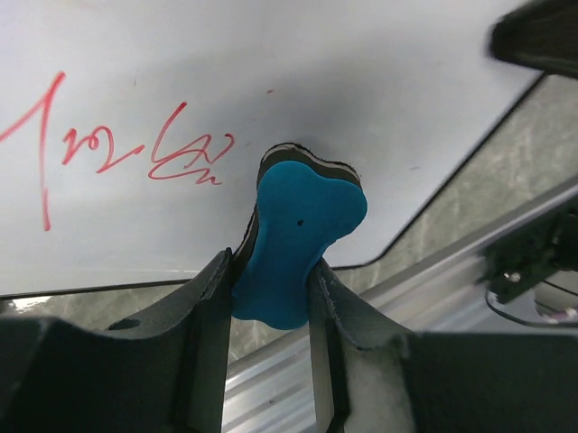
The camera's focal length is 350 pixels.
- What distance is there between the red scribbles at (135, 149) and the blue eraser at (302, 234)?
- 7.6 cm
- What's the depth to the blue eraser at (302, 234)?
- 11.8 cm
- From where this photo was taken, how far away is the whiteboard at (361, 90)?
- 13.6 cm
- Where along the depth axis is the red scribbles at (135, 149), counting from the camera?
- 14.0 cm
- The surface at (443, 250) and the surface at (117, 170): which of them is farther from the lens?
- the surface at (443, 250)
- the depth at the surface at (193, 385)?
- 8.1 cm
- Is the surface at (177, 415) more distant from the camera than 3 cm?
- yep
